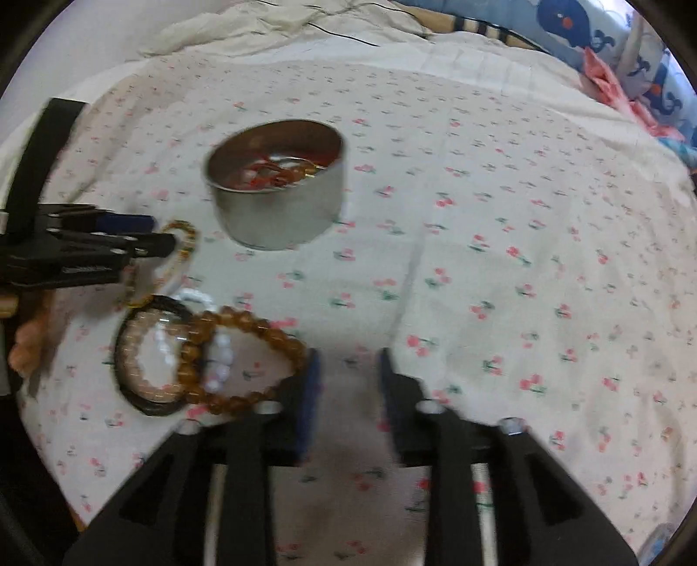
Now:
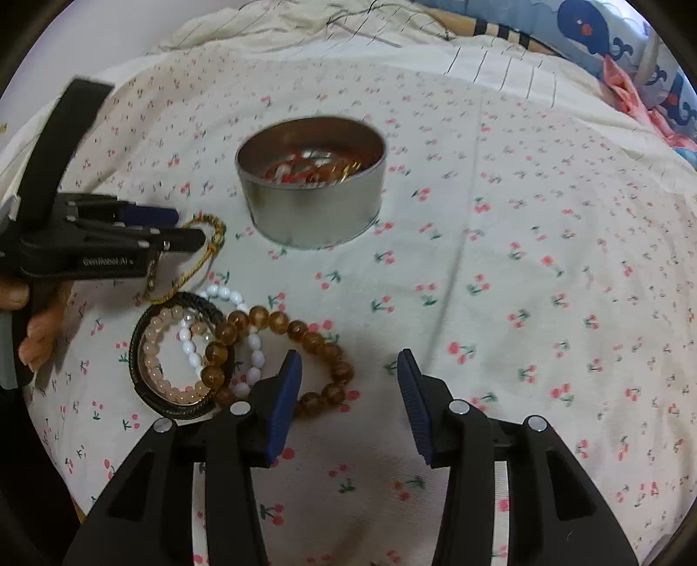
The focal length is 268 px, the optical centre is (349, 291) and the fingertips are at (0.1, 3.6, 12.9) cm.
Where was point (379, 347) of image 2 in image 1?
[339, 342]
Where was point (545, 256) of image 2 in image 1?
[511, 247]
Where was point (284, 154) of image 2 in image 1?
[251, 159]
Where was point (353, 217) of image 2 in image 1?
[316, 217]
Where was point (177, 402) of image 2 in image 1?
[154, 400]
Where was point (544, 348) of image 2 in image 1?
[510, 338]
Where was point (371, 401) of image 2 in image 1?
[331, 394]
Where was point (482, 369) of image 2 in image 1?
[444, 362]
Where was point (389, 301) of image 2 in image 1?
[349, 297]
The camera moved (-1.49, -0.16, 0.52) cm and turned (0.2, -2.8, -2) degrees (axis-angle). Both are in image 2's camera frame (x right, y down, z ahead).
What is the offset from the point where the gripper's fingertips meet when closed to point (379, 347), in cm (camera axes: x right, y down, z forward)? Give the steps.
Same point in image 1: (339, 342)
Lens distortion: small
Corrected for the turn = (339, 342) rotated by (-0.2, 2.8, 2) degrees = (350, 343)
Shift in x = 350 - 379 = -29 px
Pixels from centre = 350 - 349 = 1 px
Depth = (focal length * move right - pixels from centre * move ahead) / shift = (268 * (-1.49) - 1 * 0.52) / (-29) = (-399.32 - 0.52) / (-29) = -399.84 / (-29) = 13.8 cm
Right of the camera = (x - centre x) * depth / focal length = (379 - 349) * 13.8 / 268 = 1.5 cm
Down from the camera = (y - centre y) * depth / focal length = (347 - 291) * 13.8 / 268 = 2.9 cm
Offset = (right, down, depth) - fingertips = (1.5, 2.9, 13.8) - (0.1, 3.6, 12.9) = (1.4, -0.7, 0.9) cm
If I closed now, would that point be between the fingertips? maybe
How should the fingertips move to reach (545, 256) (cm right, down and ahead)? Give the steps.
Same point in image 1: (511, 247)
Lens distortion: too large to triangulate
Depth by eye ~ 14.6 cm
Right of the camera ~ 13.4 cm
Down from the camera ~ -2.4 cm
Offset = (right, down, depth) - fingertips = (13.4, -2.4, 14.6) - (0.1, 3.6, 12.9) = (13.3, -6.0, 1.7) cm
If I closed now, would that point be between the fingertips? no
